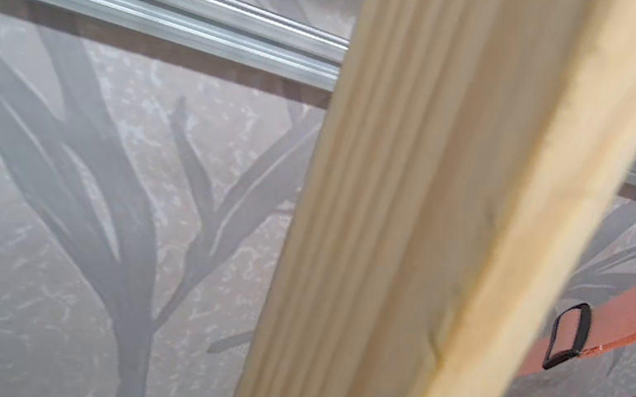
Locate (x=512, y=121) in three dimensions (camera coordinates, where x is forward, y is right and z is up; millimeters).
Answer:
(60, 21, 8)

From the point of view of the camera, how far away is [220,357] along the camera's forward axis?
49.0 cm

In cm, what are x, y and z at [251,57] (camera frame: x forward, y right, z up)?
(34.4, -4.0, 7.9)

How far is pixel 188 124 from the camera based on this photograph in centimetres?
39.2

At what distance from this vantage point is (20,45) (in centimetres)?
34.1

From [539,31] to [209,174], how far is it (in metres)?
0.368

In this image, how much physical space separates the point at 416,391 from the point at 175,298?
408 millimetres

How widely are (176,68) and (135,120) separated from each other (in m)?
0.043

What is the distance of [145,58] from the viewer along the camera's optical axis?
14.33 inches

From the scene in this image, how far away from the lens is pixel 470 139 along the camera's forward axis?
66mm

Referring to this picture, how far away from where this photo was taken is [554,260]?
0.061m

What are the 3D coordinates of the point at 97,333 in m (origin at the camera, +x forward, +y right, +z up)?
(0.443, -0.174, -0.101)

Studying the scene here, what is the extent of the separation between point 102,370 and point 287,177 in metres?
0.215

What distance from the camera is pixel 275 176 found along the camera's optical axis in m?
0.429

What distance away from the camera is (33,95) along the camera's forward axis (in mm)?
355

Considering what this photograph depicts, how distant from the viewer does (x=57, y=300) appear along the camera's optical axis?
42.0 cm
